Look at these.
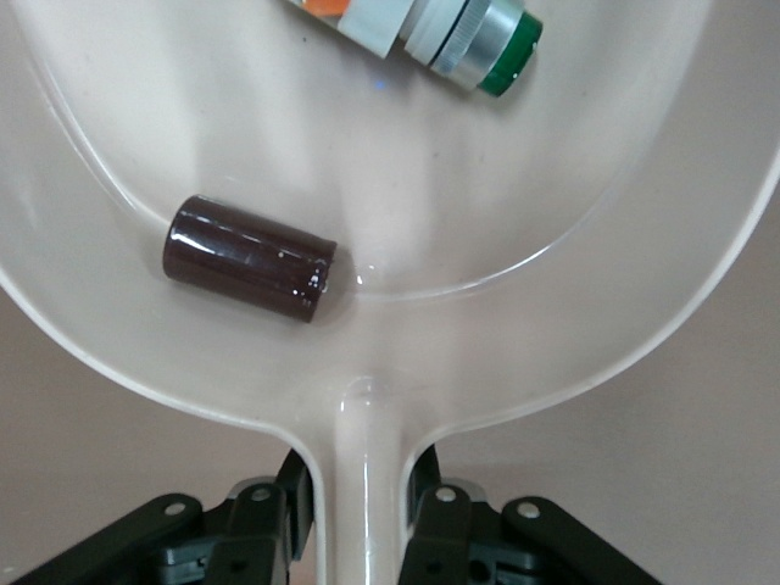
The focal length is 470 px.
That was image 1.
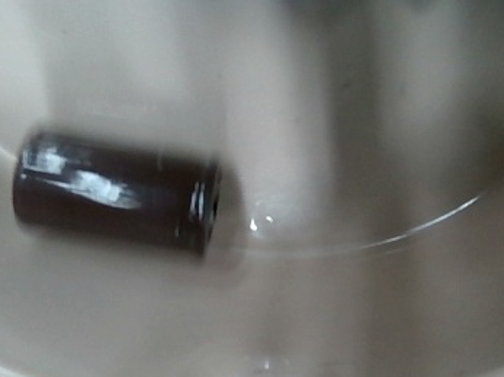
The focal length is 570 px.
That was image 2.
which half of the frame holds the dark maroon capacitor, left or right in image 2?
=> Left
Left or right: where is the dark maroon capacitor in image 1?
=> Left
